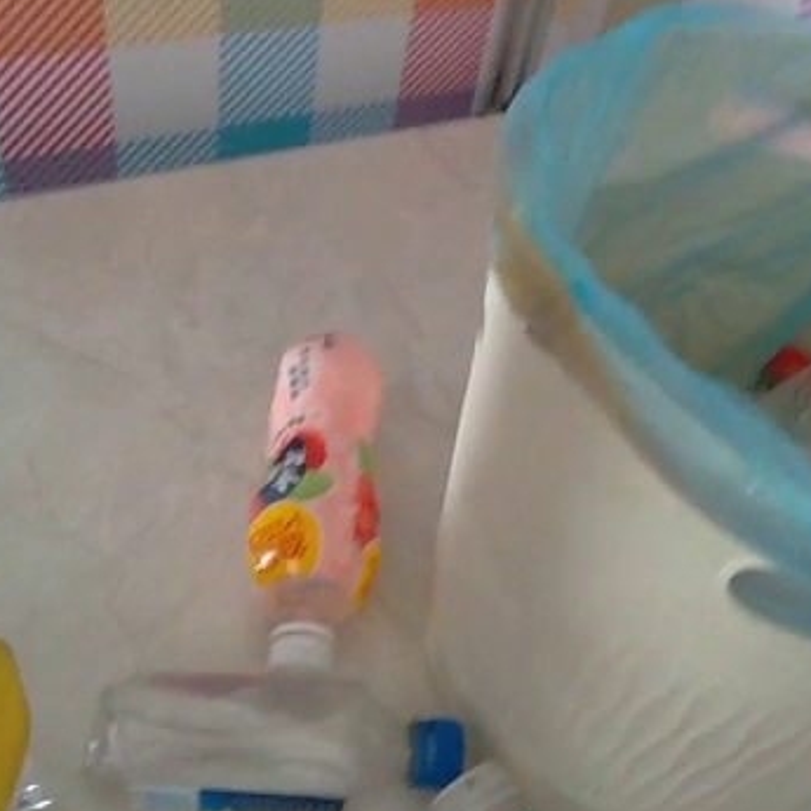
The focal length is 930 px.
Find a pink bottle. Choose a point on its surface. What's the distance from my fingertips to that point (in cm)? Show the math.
Where the fingertips would meet: at (459, 685), depth: about 9.3 cm
Pink bottle: at (311, 534), depth: about 45.1 cm
Ahead = object depth - fingertip depth = 45.1 - 9.3 = 35.8 cm
Right of the fingertips: about -6.7 cm
Down from the fingertips: about 6.1 cm
Total distance = sqrt(ahead^2 + right^2 + down^2) = sqrt(35.8^2 + (-6.7)^2 + 6.1^2) = 36.9 cm
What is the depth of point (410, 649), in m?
0.49
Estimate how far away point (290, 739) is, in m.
0.41
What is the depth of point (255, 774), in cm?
39.6
